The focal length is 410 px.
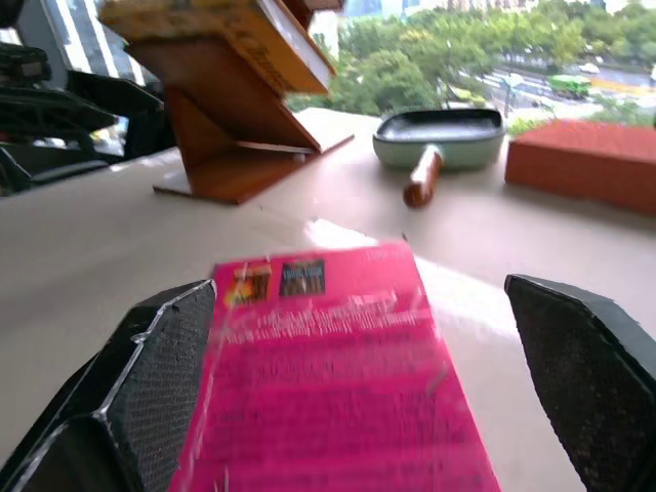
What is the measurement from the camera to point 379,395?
158 mm

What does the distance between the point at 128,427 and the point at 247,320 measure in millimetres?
152

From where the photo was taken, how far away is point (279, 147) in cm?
60.1

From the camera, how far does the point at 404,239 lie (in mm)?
328

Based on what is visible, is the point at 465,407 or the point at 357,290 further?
the point at 357,290

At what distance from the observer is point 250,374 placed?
0.586ft

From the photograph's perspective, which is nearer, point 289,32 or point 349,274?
point 349,274

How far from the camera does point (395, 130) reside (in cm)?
52.6

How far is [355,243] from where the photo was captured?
33.2cm

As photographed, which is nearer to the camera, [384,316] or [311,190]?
[384,316]

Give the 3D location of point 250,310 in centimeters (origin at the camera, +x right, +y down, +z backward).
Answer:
(-3.8, 3.4, -21.8)

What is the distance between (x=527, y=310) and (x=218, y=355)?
0.14 m

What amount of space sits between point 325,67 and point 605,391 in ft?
1.37

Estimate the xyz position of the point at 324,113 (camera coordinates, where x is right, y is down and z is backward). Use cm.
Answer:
(0.6, -24.3, -72.9)

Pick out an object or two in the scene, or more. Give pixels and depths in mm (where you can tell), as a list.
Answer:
- shelf (236, 122)
- pink book (328, 379): 169 mm

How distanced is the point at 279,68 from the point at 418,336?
328 mm

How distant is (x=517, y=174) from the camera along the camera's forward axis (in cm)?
39.5

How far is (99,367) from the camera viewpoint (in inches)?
2.45
